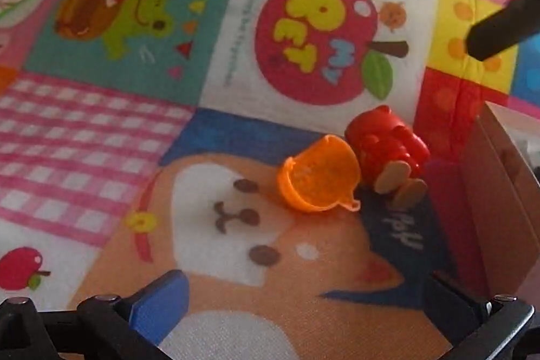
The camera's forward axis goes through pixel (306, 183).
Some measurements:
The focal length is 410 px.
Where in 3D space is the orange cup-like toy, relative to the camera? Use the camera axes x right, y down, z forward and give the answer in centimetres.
(1.0, 0.1, 24.7)
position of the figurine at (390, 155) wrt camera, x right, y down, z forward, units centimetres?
(5.6, -1.4, 25.6)
